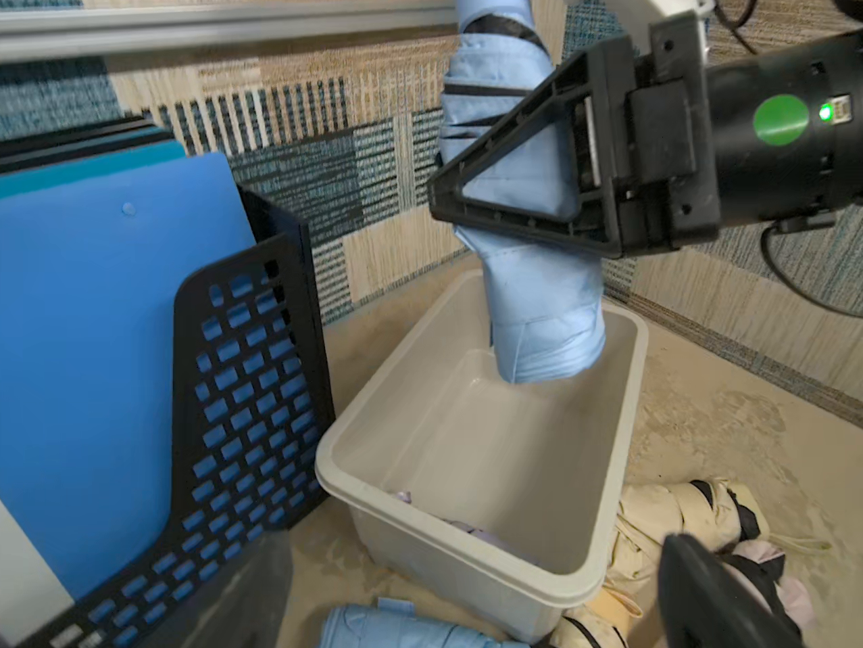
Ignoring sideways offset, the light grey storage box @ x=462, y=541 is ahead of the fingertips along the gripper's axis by 12.8 cm.
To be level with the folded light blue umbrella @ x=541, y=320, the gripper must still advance 10.8 cm.
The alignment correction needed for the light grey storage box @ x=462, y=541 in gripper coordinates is 1.0 cm left and 16.9 cm down.
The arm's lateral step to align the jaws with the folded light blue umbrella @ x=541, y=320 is 2.7 cm right.
